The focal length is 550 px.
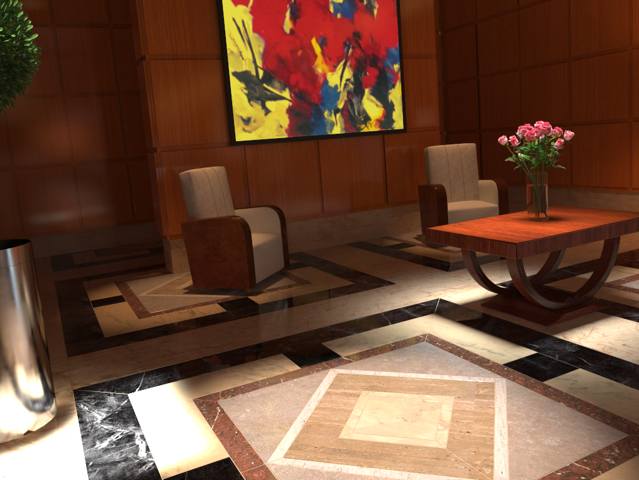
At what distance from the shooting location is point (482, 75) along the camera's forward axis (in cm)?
828

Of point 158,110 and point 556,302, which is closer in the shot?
point 556,302

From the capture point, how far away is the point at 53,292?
15.7 ft

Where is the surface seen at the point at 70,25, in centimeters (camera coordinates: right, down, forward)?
(-292, -225, 649)

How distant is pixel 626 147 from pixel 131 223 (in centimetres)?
604

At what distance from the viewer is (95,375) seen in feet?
9.46

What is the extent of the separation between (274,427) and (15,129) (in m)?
5.56

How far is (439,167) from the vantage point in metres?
5.75

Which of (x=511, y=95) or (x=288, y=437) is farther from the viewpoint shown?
(x=511, y=95)

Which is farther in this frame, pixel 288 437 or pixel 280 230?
pixel 280 230

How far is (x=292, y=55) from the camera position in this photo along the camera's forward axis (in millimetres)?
5358

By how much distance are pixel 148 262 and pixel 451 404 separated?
418 centimetres

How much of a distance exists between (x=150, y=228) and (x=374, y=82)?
11.3 ft

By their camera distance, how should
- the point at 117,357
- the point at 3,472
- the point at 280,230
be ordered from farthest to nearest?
1. the point at 280,230
2. the point at 117,357
3. the point at 3,472

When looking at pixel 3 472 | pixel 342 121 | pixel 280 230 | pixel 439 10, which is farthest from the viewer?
pixel 439 10

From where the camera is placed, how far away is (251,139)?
207 inches

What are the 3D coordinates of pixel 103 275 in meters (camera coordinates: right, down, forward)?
(-2.06, 0.55, 5.28)

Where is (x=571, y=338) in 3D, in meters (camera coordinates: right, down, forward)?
(1.32, 0.63, 2.88)

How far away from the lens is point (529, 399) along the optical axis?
2282 millimetres

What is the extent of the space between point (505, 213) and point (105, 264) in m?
4.15

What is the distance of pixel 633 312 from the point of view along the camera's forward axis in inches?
125

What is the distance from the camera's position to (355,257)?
5.21 metres

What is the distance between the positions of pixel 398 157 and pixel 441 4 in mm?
4023
